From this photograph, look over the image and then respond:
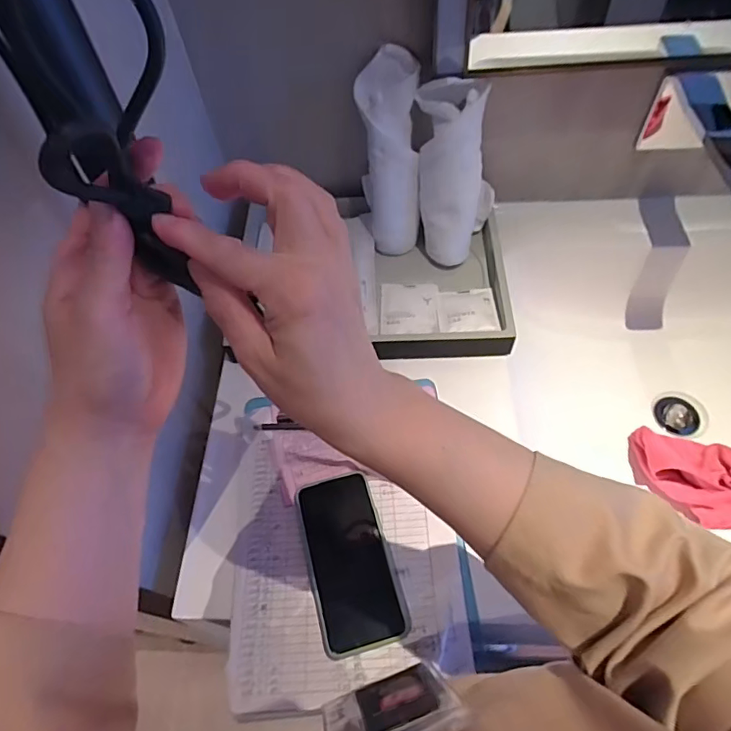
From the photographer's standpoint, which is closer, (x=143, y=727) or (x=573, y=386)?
(x=573, y=386)

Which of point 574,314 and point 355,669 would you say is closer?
point 355,669

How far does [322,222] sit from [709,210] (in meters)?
0.775

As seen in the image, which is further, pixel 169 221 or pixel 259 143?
pixel 259 143

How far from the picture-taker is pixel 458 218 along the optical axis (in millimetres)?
629

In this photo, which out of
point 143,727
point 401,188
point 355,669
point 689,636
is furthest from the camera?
point 143,727

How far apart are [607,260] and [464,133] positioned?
1.071 ft

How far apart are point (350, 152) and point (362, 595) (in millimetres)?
549

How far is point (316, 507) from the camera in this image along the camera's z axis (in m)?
0.519

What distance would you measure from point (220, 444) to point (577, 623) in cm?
41.2

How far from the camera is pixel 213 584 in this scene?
501 millimetres

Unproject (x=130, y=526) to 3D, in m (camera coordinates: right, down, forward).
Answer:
(-0.123, 0.085, 0.269)

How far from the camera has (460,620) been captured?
46.5 centimetres

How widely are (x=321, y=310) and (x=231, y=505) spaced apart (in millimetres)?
380

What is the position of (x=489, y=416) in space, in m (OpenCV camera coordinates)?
(0.153, 0.062, 0.631)

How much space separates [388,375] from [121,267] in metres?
0.136

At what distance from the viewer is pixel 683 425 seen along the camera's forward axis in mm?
701

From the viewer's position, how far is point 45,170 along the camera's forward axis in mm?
194

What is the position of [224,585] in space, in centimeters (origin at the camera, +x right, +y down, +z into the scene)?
(-13.7, 21.3, 49.9)

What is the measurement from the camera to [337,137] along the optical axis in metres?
0.692

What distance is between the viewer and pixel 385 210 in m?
0.659

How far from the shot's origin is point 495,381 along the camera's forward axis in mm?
621

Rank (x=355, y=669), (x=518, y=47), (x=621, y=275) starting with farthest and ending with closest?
(x=518, y=47), (x=621, y=275), (x=355, y=669)
